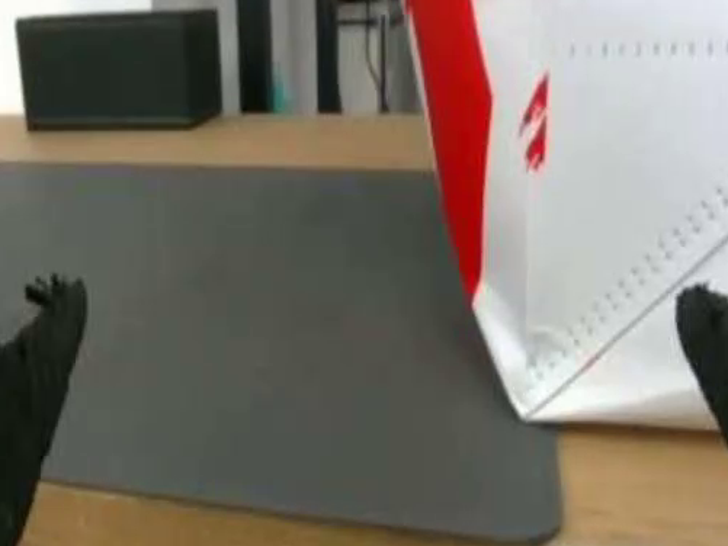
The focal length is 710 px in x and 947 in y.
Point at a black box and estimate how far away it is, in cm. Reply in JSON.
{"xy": [132, 67], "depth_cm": 77.5}
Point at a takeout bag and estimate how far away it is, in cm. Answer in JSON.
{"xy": [714, 12], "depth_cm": 21.0}
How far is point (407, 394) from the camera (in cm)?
28.2
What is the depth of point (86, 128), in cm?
81.0
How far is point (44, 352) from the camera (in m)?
0.111
